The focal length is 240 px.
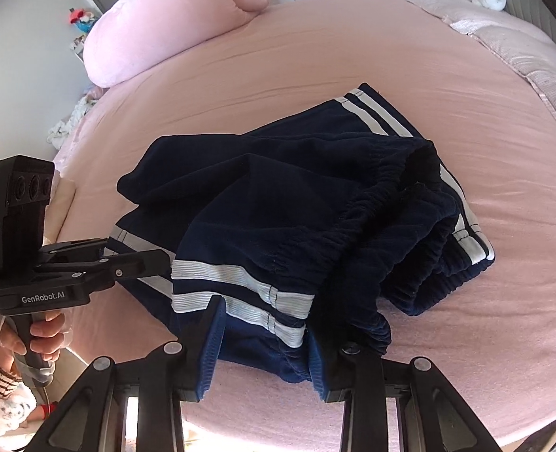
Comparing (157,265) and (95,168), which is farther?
(95,168)

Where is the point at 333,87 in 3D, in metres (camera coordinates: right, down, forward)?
(0.068, -0.167, 0.256)

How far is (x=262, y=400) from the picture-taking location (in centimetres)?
11.8

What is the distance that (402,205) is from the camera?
98mm

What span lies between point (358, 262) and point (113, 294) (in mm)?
227

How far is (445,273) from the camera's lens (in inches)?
4.09

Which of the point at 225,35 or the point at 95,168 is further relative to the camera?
the point at 225,35

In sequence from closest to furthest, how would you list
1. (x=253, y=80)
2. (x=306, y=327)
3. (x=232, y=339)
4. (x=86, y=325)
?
(x=306, y=327)
(x=232, y=339)
(x=86, y=325)
(x=253, y=80)

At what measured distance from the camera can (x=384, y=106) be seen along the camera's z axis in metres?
0.203

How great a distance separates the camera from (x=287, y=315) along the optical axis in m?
0.090

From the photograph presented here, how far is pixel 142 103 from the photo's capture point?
0.468 m

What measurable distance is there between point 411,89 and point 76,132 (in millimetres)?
1095

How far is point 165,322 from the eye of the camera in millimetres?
156

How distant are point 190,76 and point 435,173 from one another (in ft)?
1.735

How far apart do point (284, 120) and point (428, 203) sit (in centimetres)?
17.3

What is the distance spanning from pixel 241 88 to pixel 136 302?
1.034 feet

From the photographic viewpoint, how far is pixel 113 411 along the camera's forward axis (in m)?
0.044

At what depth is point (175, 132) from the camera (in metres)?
0.311

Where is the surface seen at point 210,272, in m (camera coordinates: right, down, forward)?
(-0.033, 0.023, 0.114)

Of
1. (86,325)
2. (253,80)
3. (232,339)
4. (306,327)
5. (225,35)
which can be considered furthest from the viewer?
(225,35)

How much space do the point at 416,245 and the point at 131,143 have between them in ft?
1.447

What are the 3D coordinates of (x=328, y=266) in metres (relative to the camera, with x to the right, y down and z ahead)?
(0.019, 0.015, 0.089)
